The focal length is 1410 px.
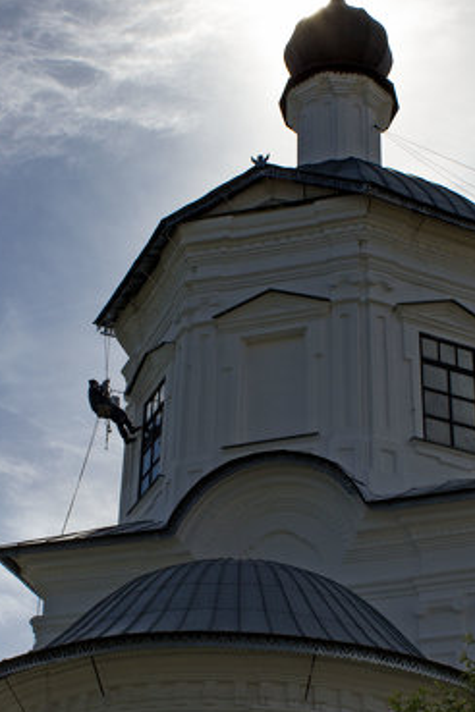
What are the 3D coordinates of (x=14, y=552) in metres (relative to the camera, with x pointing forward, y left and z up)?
(19.63, 3.12, -2.75)

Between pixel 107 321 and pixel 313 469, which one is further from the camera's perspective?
pixel 107 321

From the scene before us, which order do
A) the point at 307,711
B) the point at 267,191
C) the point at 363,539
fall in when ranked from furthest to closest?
the point at 267,191, the point at 363,539, the point at 307,711

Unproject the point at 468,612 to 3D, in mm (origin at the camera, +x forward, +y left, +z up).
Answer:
(16652, -2741, -3051)

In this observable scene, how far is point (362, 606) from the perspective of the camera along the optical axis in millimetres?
15229

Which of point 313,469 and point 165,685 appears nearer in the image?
point 165,685

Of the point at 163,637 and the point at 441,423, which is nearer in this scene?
the point at 163,637

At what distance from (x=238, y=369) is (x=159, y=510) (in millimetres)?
2326

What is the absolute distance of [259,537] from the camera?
1820 centimetres

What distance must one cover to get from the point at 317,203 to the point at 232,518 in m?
5.18

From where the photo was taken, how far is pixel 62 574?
19.3 meters

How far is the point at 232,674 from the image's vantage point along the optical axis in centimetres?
1351

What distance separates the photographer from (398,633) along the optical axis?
599 inches

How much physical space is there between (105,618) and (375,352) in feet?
21.6

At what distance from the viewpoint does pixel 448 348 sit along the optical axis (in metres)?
20.3

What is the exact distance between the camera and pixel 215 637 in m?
13.4

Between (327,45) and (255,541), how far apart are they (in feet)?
34.2

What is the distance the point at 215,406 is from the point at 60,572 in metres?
3.19

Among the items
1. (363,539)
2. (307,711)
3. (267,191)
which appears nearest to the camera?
(307,711)

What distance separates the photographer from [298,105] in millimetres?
25005

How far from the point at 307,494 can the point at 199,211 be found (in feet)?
18.3

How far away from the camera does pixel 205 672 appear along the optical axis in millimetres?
13546

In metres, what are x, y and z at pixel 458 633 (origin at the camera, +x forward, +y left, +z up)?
(16.52, -2.61, -3.28)
